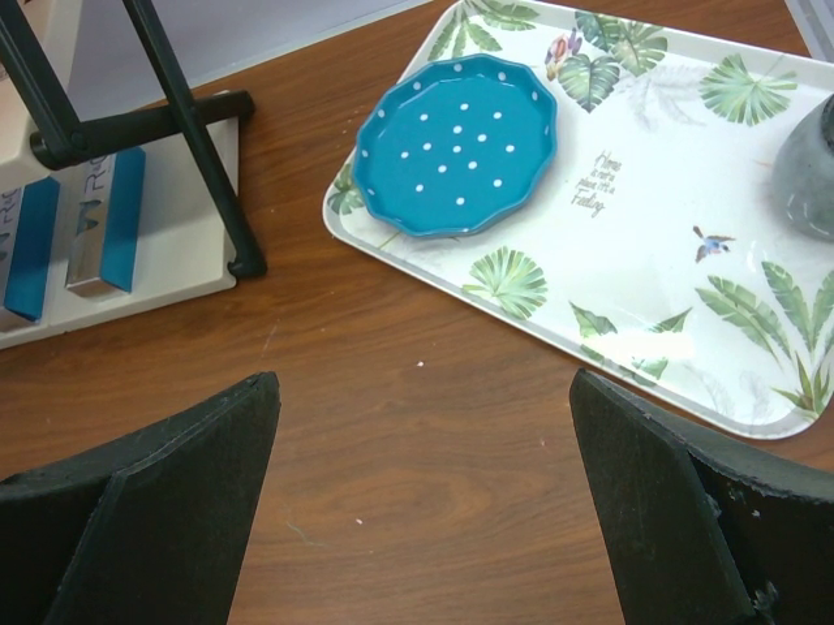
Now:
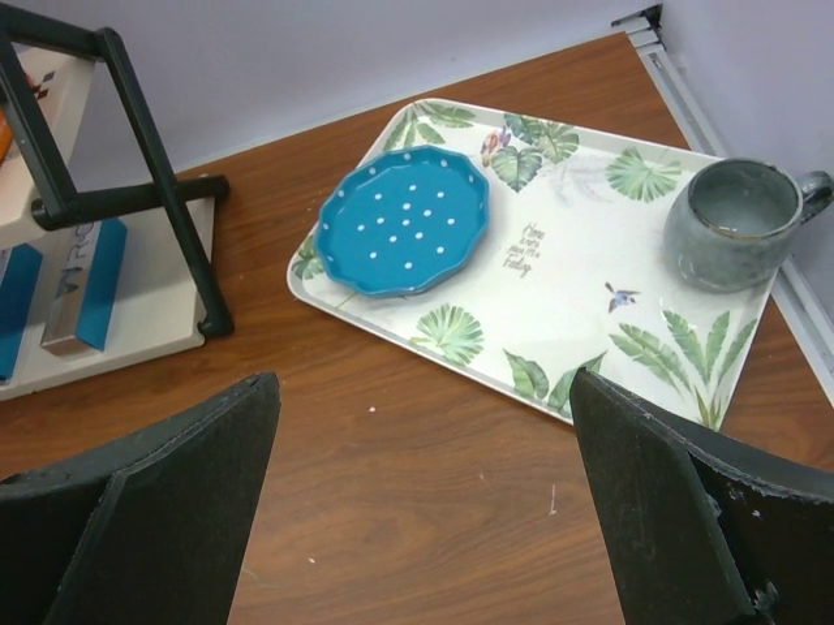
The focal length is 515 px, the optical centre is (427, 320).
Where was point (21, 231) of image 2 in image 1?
[23, 170]
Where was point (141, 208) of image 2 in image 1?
[156, 137]
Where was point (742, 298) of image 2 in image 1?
out of view
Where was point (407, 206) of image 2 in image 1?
[458, 129]
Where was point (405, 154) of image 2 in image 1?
[456, 64]
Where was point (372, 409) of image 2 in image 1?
[420, 363]
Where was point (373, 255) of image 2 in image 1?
[419, 188]
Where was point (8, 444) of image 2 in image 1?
[46, 385]
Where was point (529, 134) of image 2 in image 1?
[605, 39]
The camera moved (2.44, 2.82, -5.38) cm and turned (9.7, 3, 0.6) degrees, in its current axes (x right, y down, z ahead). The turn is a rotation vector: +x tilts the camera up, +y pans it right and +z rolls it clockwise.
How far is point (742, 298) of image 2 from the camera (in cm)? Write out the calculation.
Same point in image 1: out of view, so can't triangulate
Estimated depth: about 44.3 cm
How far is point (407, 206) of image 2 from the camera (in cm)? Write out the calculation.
Same point in image 1: (458, 129)
Lens distortion: small
Without the rotation = (458, 129) rotated by (-9.7, -3, -0.6) degrees = (429, 223)
Shift in x = 429 - 407 = 22 px
Pixels from centre = 429 - 427 = 2 px
Depth = (focal length * move right - pixels from centre * move ahead) / shift = (515 * 2.44 - 2 * (-5.38)) / 22 = (1256.6 - (-10.76)) / 22 = 1267.36 / 22 = 57.6 cm
